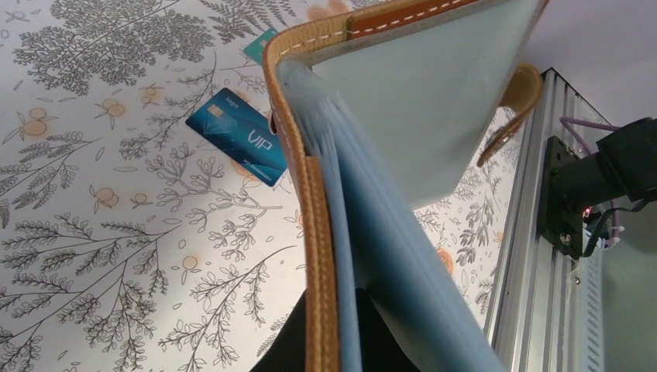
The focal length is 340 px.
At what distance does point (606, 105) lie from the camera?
655mm

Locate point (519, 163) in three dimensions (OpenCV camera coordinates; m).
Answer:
(0.263, -0.030, 0.463)

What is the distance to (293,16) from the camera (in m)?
0.369

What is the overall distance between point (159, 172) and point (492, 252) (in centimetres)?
33.4

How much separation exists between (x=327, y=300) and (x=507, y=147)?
0.472 meters

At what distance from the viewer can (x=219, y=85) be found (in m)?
0.289

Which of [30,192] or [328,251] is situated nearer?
[328,251]

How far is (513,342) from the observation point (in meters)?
0.322

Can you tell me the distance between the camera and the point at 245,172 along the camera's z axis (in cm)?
26.7

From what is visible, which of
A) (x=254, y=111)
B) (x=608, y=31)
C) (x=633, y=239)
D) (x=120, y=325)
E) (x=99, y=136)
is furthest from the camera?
(x=608, y=31)

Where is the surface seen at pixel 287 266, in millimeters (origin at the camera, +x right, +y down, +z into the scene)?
(-32, 61, 252)

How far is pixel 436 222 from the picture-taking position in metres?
0.342

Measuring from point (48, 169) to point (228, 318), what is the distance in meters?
0.147

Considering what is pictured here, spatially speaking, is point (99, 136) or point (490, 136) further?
point (490, 136)

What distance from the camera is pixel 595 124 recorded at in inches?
23.88

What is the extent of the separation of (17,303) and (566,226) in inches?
21.02

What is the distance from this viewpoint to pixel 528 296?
0.358 meters

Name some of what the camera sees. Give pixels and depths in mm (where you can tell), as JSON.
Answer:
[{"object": "blue card", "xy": [236, 143], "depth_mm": 274}, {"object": "holder", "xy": [372, 155]}]
